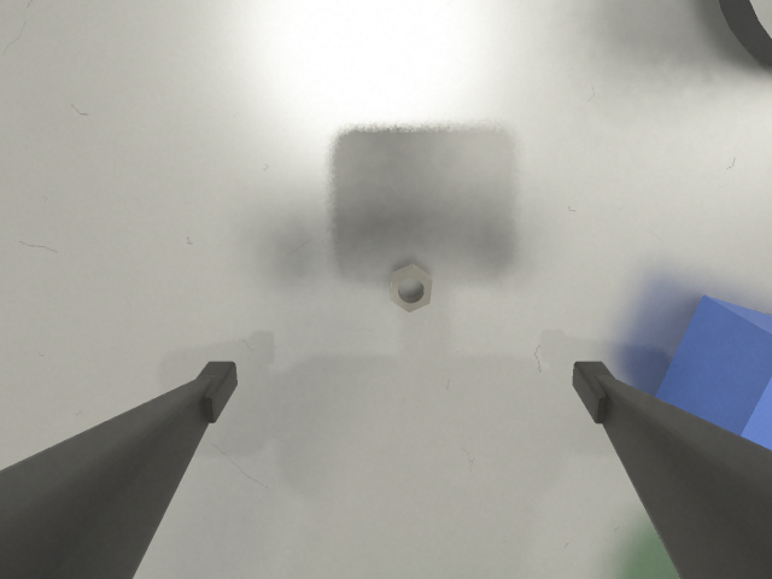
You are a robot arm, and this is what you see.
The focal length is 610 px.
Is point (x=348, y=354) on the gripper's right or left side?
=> left
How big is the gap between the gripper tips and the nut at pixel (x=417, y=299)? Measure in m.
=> 0.045 meters
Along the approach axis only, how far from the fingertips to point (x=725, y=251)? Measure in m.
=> 0.052 meters
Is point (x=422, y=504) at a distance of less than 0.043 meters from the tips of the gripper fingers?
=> no
